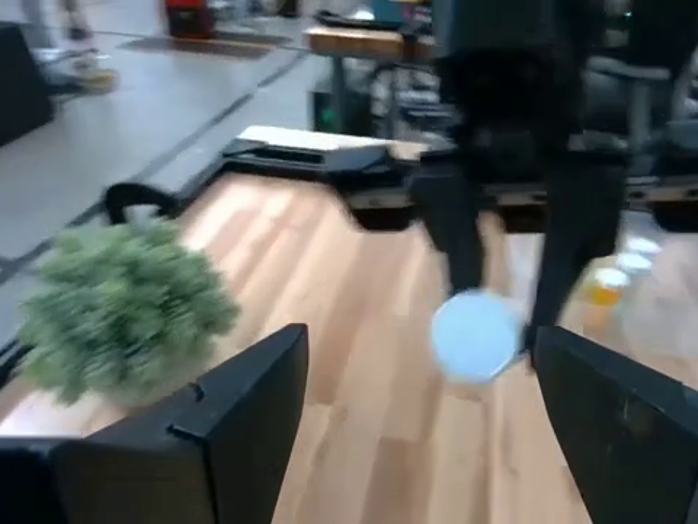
I'm aiming for the white cap at column 477, row 320: left or right from here? Answer: right
How far to go forward till I'm level with the white cap at column 477, row 320? Measure in centimeters. Answer: 4.1 centimeters
